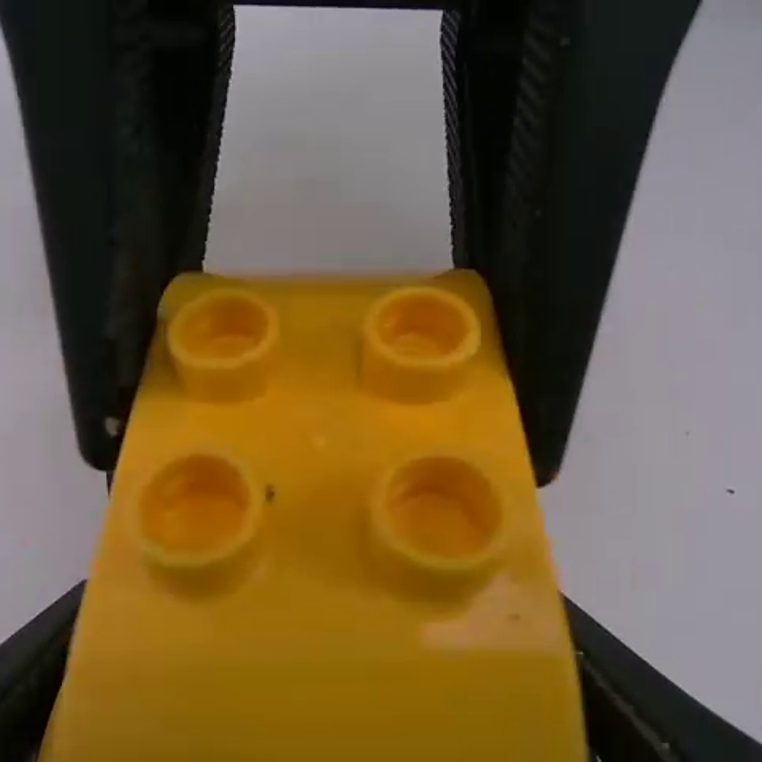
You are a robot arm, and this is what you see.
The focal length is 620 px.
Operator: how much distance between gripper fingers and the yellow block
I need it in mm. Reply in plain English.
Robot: It measures 46 millimetres.
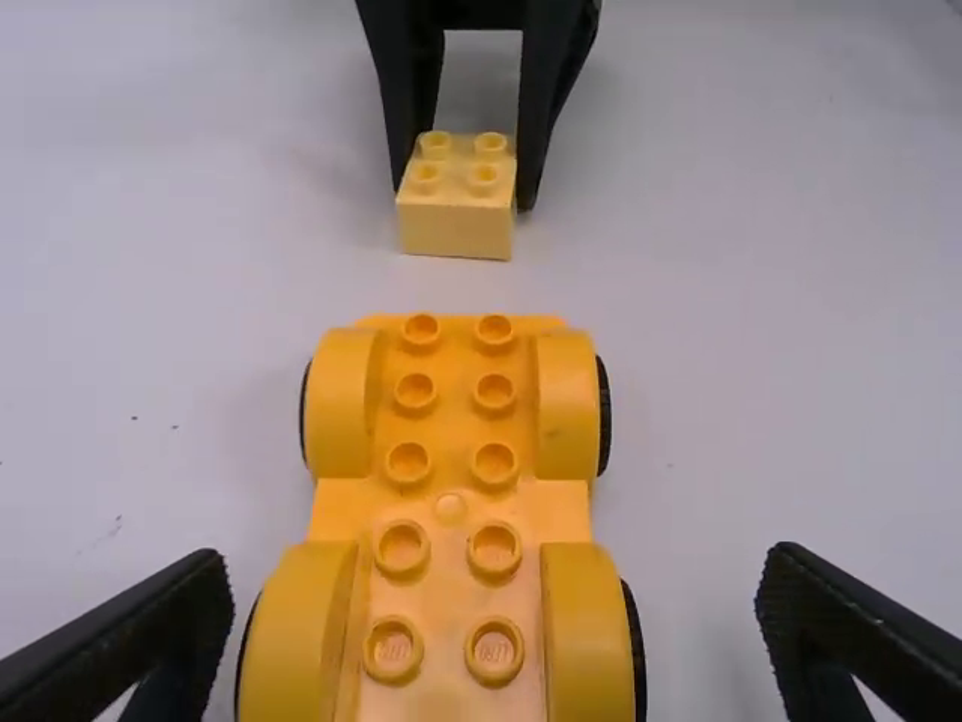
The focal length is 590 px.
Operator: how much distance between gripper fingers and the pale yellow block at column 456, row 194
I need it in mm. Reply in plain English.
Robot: It measures 106 millimetres.
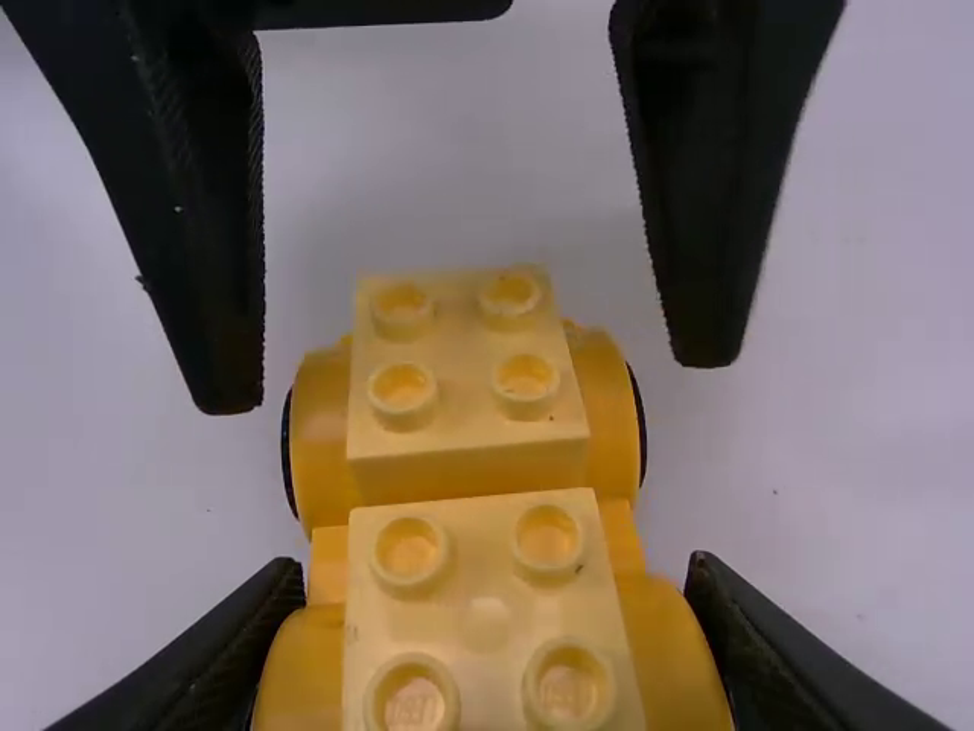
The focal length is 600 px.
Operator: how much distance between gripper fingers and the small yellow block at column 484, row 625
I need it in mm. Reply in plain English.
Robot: It measures 28 millimetres.
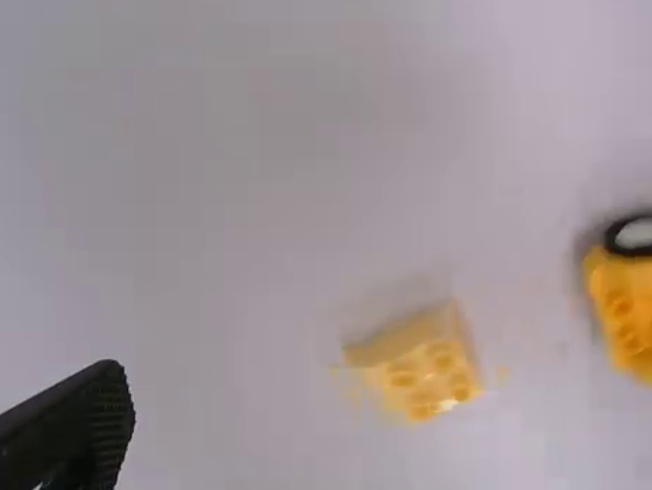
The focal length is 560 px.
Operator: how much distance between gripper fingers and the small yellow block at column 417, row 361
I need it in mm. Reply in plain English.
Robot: It measures 115 millimetres.
